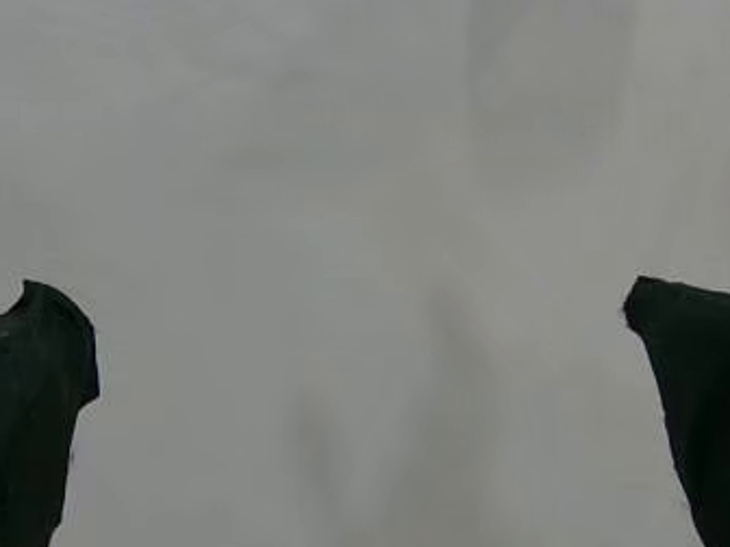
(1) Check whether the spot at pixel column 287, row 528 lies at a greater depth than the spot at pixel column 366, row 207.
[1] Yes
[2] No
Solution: [1] Yes
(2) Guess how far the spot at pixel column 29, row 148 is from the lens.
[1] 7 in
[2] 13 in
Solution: [2] 13 in
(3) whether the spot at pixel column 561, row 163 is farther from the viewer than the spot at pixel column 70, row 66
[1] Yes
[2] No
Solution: [1] Yes
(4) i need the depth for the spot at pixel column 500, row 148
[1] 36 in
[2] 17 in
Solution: [2] 17 in
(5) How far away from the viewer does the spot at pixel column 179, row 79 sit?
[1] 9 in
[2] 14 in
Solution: [2] 14 in
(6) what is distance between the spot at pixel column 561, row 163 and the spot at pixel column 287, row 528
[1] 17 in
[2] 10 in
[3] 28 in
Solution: [2] 10 in
